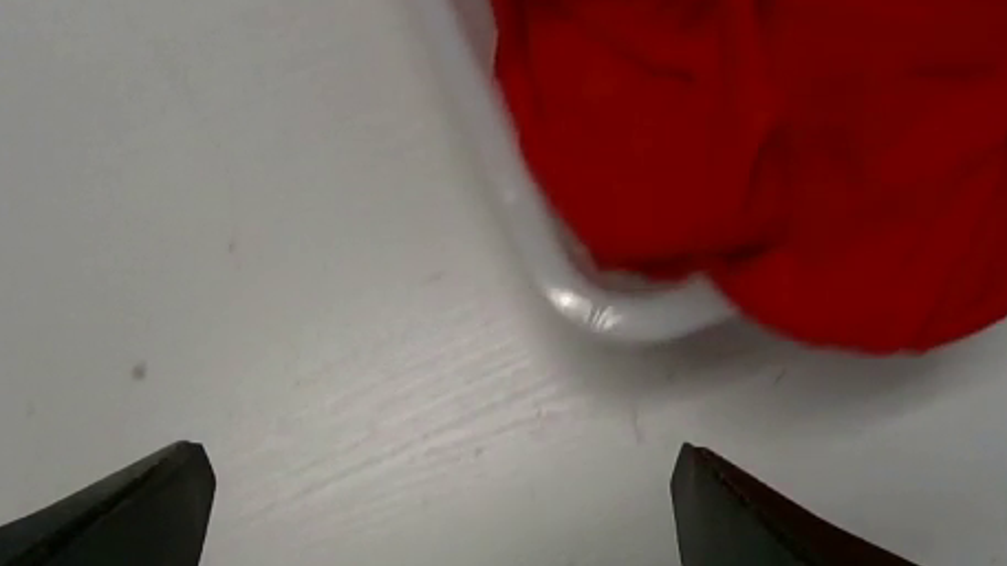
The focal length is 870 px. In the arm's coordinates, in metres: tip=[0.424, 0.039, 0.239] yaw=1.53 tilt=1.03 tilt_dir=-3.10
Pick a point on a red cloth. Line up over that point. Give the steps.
Red cloth: at (807, 62)
Going straight down, the gripper lands at: (530, 482)
Gap right in the picture ≈ 0.083 m
Gap up in the picture ≈ 0.107 m
Picture right, in the arm's axes = (cos(yaw), sin(yaw)) = (cos(1.53), sin(1.53)) = (0.041, 0.999)
Picture up, in the arm's axes = (-sin(yaw), cos(yaw)) = (-0.999, 0.041)
Move = gap right * picture right + gap up * picture up = 0.083 * (0.041, 0.999) + 0.107 * (-0.999, 0.041) = (-0.103, 0.087) m
Target = tip + move = (0.424, 0.039) + (-0.103, 0.087) = (0.321, 0.126) m
Distance to move = sqrt((-0.103)^2 + 0.087^2) = 0.135 m
Already lined up (within 0.02 m)? 0.135 >= 0.02, so no
